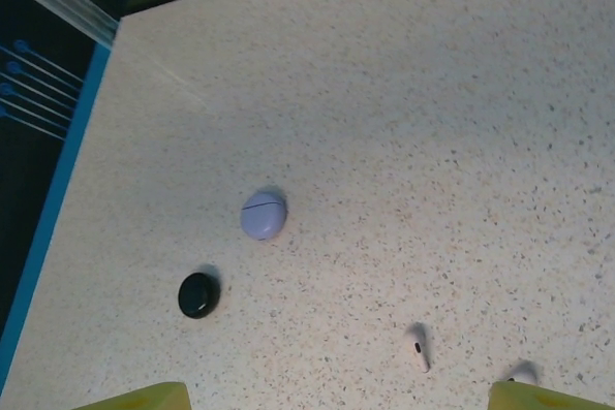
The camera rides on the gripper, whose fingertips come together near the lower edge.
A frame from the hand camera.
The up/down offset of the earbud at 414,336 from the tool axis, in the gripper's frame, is 0.129 m down.
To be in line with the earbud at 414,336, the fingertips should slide 0.063 m right.
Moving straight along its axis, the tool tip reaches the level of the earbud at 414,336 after 0.189 m.
